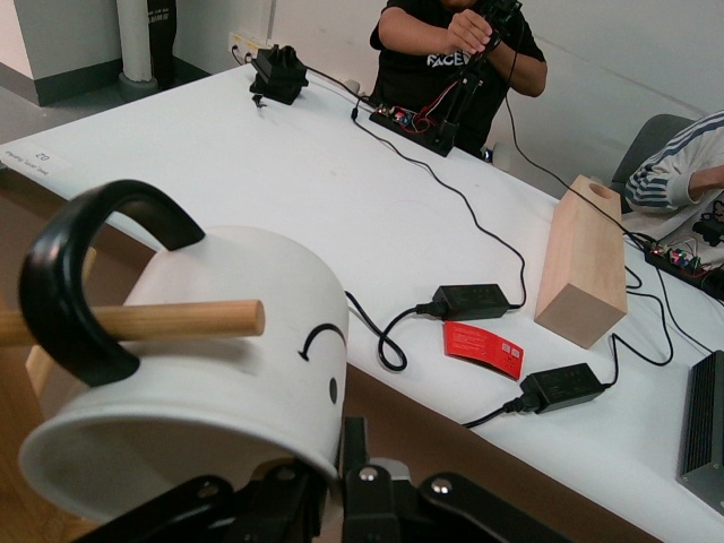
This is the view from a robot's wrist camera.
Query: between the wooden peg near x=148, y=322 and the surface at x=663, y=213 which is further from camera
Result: The surface at x=663, y=213
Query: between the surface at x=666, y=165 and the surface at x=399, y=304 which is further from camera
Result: The surface at x=666, y=165
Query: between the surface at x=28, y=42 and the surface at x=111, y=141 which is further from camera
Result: The surface at x=28, y=42
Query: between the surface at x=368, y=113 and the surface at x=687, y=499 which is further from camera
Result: The surface at x=368, y=113
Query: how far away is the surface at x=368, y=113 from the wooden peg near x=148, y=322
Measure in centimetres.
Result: 97.0 cm
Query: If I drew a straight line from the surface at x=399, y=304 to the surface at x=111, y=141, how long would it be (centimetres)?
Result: 50.1 cm
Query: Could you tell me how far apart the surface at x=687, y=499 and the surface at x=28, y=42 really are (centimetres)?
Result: 220.2 cm
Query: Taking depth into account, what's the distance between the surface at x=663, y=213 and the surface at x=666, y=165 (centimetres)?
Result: 12.9 cm
